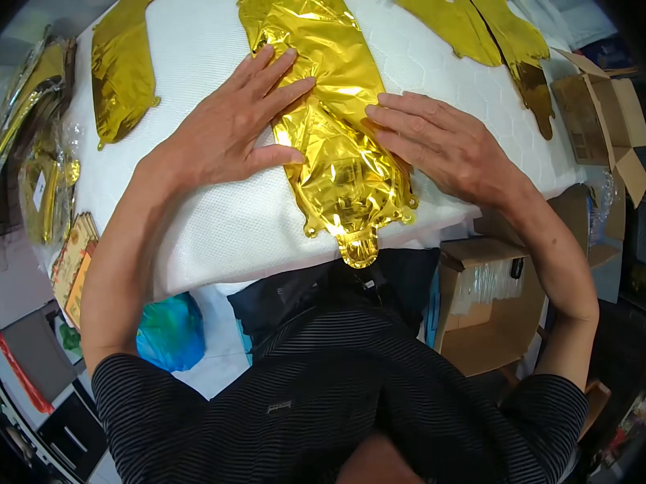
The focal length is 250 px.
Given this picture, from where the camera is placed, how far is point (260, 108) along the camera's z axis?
0.672 feet

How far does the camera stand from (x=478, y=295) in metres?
0.80

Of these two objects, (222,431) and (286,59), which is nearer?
(222,431)

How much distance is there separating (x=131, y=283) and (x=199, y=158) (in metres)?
0.14

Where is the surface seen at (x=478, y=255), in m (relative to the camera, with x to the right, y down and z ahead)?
(0.454, 0.033, 0.620)

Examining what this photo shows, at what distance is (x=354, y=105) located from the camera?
23.7 centimetres

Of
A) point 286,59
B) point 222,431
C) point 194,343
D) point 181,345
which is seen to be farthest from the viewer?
point 194,343

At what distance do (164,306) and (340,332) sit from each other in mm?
724

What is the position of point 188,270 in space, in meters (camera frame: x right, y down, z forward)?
(-0.161, 0.033, 0.267)

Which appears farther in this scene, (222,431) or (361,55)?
(361,55)

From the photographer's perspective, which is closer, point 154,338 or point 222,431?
point 222,431

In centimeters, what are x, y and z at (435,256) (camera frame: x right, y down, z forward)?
(23.2, 2.7, 47.7)

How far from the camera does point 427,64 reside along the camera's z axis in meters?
0.23

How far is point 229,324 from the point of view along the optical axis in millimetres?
989

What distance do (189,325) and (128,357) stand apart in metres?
0.72

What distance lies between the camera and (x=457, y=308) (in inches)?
31.88

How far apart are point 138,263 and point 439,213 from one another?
1.074 ft

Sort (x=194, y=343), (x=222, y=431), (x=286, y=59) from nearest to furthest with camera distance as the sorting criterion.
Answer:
(x=222, y=431) → (x=286, y=59) → (x=194, y=343)

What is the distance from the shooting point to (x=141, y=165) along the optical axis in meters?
0.18

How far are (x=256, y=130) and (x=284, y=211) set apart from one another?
9.0 cm

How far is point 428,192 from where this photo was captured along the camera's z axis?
0.26 meters

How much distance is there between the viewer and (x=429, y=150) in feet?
0.66

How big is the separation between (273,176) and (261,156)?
0.03 metres
